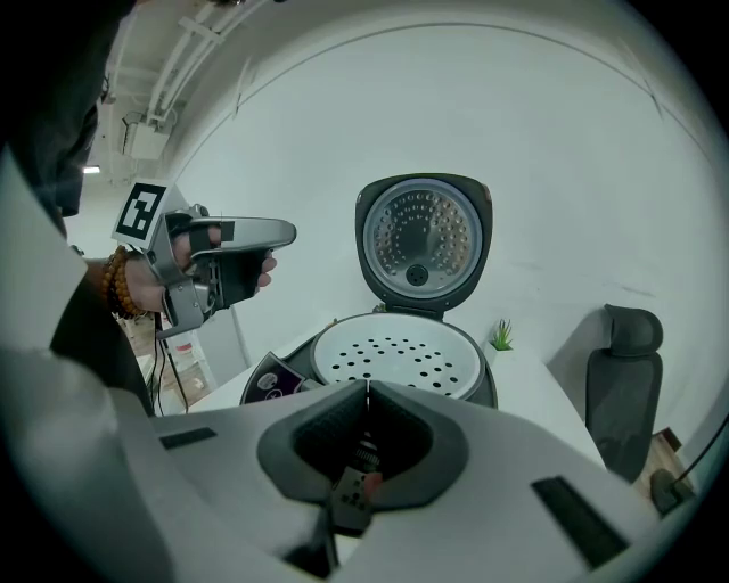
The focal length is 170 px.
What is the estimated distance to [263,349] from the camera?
3.200 feet

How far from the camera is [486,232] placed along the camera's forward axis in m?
0.251

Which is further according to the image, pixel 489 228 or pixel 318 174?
pixel 318 174

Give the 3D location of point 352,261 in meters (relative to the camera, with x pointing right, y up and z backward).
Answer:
(-0.049, 0.114, -0.607)

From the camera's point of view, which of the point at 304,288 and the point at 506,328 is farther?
the point at 304,288

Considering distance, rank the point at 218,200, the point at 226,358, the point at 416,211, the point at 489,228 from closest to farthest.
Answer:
the point at 489,228 < the point at 416,211 < the point at 218,200 < the point at 226,358

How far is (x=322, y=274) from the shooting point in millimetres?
669

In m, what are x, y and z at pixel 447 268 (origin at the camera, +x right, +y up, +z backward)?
(0.158, 0.049, -0.316)

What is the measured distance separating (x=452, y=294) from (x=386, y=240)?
0.172 meters

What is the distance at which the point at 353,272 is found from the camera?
616 mm

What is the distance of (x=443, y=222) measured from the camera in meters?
0.287

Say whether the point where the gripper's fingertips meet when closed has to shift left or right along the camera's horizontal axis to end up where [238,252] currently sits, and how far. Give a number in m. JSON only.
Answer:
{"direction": "left", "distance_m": 0.115}

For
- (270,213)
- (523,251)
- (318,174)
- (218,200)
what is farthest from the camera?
(218,200)

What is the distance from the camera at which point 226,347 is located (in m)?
0.992

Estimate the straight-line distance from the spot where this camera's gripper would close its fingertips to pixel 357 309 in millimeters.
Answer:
536

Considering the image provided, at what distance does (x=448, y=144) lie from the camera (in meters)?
0.398

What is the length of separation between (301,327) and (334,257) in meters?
0.384

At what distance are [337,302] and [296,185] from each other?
52.5 cm

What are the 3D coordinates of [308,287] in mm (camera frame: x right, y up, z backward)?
(-248, 24, -712)

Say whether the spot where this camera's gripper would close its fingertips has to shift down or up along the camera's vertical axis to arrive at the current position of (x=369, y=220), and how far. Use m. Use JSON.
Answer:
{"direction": "up", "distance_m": 0.203}

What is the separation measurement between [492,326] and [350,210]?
0.616 metres

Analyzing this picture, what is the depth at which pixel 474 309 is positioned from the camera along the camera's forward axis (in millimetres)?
487

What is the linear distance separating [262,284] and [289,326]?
0.694 meters

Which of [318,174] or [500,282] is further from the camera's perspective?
[318,174]

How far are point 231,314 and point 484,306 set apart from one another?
143.3cm

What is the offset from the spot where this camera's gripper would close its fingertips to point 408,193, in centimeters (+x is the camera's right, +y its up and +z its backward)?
(8.6, 24.2, -18.5)

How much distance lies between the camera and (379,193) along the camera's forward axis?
309 mm
